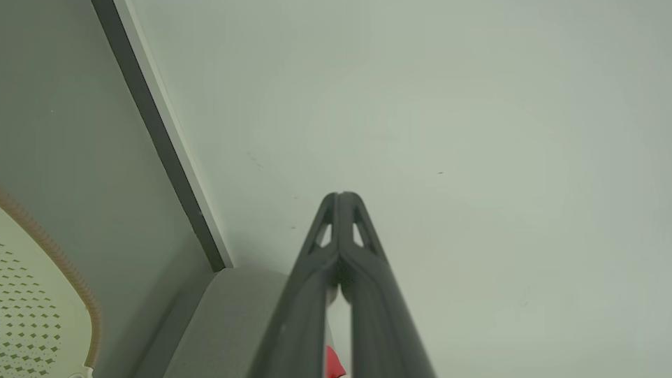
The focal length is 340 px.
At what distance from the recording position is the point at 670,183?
607 millimetres

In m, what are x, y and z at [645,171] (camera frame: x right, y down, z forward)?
(0.590, -0.033, 0.623)

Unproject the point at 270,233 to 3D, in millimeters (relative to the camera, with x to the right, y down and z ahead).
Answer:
(-152, 104, 795)

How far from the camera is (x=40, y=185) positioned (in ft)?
1.592

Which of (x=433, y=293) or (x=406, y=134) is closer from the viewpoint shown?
(x=406, y=134)

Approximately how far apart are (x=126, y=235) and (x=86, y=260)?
0.320 feet

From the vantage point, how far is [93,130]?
58.6 cm

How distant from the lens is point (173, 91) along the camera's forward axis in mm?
614

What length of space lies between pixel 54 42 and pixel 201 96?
8.98 inches

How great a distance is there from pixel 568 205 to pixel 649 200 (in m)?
0.140

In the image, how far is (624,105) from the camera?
57.7 cm

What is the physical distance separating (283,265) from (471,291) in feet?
1.532

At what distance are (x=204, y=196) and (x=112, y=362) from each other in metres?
0.355

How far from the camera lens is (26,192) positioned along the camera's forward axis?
0.464 meters

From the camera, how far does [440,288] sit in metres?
0.821

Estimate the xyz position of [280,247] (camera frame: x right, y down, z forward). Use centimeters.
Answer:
(-13.3, 14.1, 81.9)

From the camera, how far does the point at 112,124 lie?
62.5 cm

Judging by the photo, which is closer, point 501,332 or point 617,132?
point 617,132

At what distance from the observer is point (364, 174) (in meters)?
0.692

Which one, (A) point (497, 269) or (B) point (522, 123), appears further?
(A) point (497, 269)

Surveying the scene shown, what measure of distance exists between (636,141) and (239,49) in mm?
736
